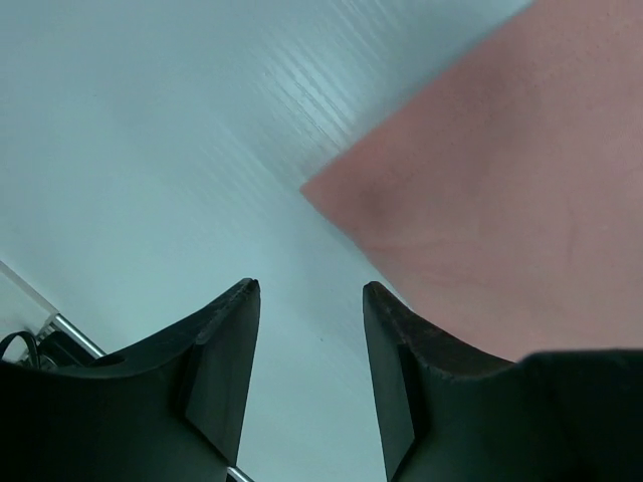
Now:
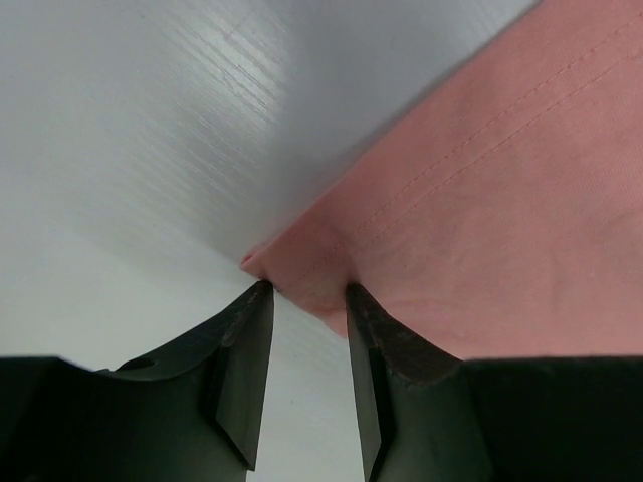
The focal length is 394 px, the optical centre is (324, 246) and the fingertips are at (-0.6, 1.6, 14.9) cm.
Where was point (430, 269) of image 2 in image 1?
[458, 208]
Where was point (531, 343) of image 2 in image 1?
[546, 292]
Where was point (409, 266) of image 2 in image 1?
[439, 204]
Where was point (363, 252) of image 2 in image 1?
[396, 190]
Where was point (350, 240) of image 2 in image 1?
[385, 180]
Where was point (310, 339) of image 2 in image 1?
[345, 272]
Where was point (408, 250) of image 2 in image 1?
[441, 188]
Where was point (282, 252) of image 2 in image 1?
[330, 184]
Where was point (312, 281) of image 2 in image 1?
[352, 212]
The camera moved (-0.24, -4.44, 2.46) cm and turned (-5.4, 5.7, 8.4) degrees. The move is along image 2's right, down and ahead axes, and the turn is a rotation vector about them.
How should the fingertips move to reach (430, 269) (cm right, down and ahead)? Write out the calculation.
In image 1: (458, 208)
Lens distortion: small
Without the rotation = (458, 208) rotated by (5.4, -5.7, -8.4) degrees = (408, 156)
Shift in y = 156 - 269 = -113 px
Pixels from centre = 156 - 246 = -90 px
Depth = (focal length * move down - pixels from centre * move ahead) / shift = (394 * (-4.44) - (-90) * 2.46) / (-113) = (-1749.36 - (-221.4)) / (-113) = -1527.96 / (-113) = 13.5 cm
Right of the camera = (x - centre x) * depth / focal length = (430 - 324) * 13.5 / 394 = 3.6 cm
Down from the camera = (y - centre y) * depth / focal length = (269 - 246) * 13.5 / 394 = 0.8 cm
Offset = (right, down, depth) - fingertips = (3.6, 0.8, 13.5) - (-0.6, 1.6, 14.9) = (4.2, -0.8, -1.4) cm
Between the fingers? maybe
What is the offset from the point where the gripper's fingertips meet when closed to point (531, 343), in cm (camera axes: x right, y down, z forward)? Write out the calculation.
In image 1: (546, 292)
Lens distortion: small
Without the rotation = (546, 292) rotated by (5.4, -5.7, -8.4) degrees = (498, 225)
Shift in y = 225 - 343 = -118 px
Pixels from centre = 225 - 246 = -21 px
Depth = (focal length * move down - pixels from centre * move ahead) / shift = (394 * (-4.44) - (-21) * 2.46) / (-118) = (-1749.36 - (-51.66)) / (-118) = -1697.7 / (-118) = 14.4 cm
Right of the camera = (x - centre x) * depth / focal length = (531 - 324) * 14.4 / 394 = 7.6 cm
Down from the camera = (y - centre y) * depth / focal length = (343 - 246) * 14.4 / 394 = 3.5 cm
Offset = (right, down, depth) - fingertips = (7.6, 3.5, 14.4) - (-0.6, 1.6, 14.9) = (8.2, 1.9, -0.5) cm
Between the fingers? no
